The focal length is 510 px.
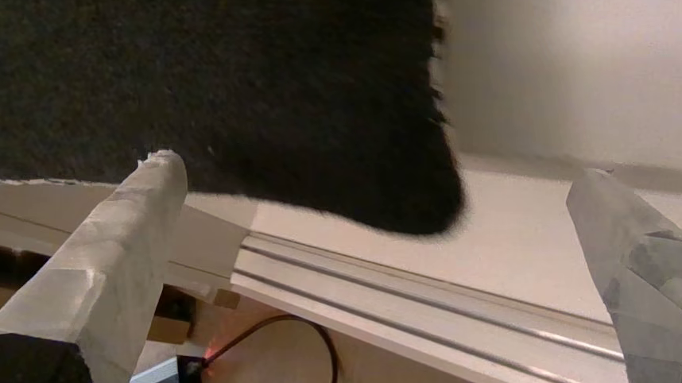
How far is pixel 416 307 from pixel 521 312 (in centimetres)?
12.9

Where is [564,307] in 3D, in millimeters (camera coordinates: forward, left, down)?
(551, -241, 125)

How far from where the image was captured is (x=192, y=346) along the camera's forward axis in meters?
0.91

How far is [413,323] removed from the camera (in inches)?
25.25

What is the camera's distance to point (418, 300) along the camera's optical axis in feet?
2.12

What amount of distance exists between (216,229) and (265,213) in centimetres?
8.0

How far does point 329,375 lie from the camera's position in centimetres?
75.0

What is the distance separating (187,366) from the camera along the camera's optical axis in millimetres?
895

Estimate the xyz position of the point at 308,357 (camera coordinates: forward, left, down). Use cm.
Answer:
(77.8, 5.1, 25.6)

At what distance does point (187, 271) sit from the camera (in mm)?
784

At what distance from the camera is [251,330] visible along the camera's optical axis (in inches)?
33.54

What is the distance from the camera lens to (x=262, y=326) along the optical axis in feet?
2.76

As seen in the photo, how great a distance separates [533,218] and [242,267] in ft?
1.50

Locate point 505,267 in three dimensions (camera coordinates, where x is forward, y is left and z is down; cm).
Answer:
(59.8, -19.1, 8.9)

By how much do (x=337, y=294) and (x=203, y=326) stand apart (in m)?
0.33

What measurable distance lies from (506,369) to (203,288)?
48.0 cm

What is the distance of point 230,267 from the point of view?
837mm
